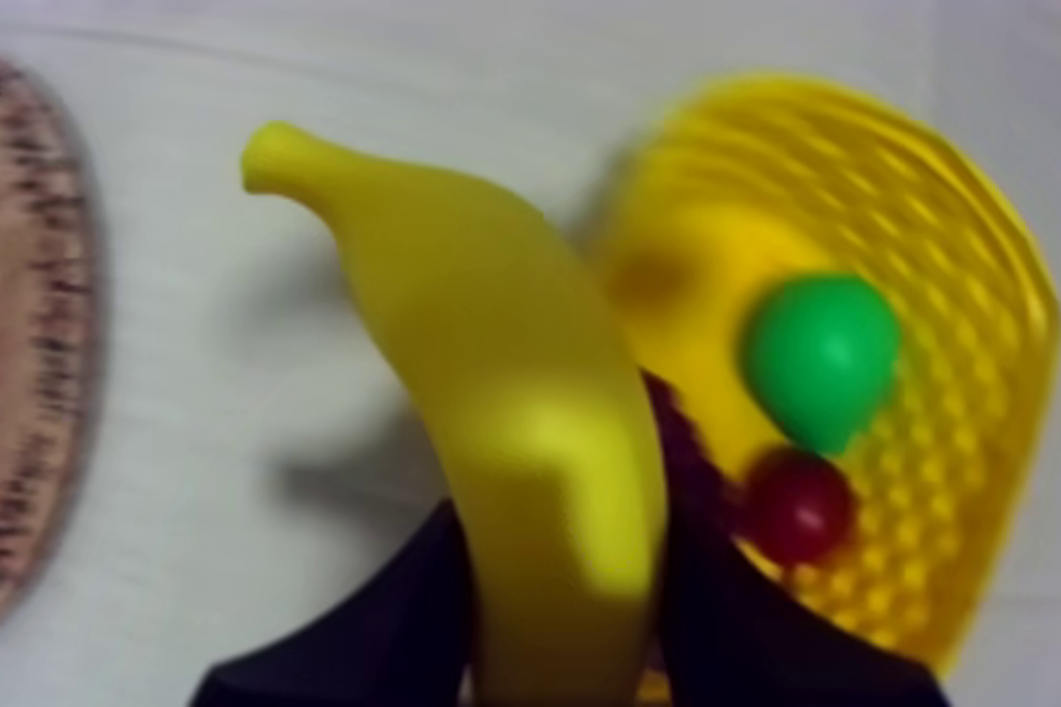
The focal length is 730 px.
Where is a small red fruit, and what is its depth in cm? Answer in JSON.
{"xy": [792, 506], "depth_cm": 27.0}
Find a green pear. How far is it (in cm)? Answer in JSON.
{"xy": [819, 360], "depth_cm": 26.2}
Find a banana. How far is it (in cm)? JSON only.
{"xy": [488, 320], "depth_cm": 10.8}
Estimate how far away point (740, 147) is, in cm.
25.6
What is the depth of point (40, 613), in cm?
23.7
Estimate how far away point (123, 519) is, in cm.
25.0
